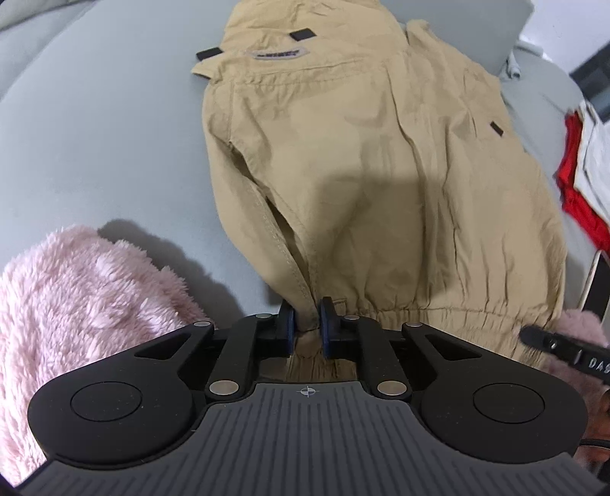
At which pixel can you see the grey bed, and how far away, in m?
(114,134), 0.208 m

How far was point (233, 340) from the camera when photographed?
0.268ft

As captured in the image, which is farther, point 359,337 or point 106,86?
point 106,86

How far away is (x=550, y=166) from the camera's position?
0.37 meters

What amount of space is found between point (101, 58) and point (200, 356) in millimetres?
384

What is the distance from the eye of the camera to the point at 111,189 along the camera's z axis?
19.2cm

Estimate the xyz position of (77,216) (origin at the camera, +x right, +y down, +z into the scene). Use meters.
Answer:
(-0.196, -0.017, 0.177)

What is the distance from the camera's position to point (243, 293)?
0.645 feet

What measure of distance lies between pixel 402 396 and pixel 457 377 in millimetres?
16

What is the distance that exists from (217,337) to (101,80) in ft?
1.08

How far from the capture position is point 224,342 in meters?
0.09

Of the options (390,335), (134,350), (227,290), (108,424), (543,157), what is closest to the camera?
(108,424)

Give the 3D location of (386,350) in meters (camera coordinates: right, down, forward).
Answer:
(0.022, 0.033, 0.076)

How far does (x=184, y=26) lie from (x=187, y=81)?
136mm

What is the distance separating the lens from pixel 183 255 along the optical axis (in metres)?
0.19

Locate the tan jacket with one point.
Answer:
[362, 172]

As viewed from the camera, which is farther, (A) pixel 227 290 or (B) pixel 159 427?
(A) pixel 227 290

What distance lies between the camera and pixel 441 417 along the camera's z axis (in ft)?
0.15

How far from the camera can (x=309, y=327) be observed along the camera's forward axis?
132 mm
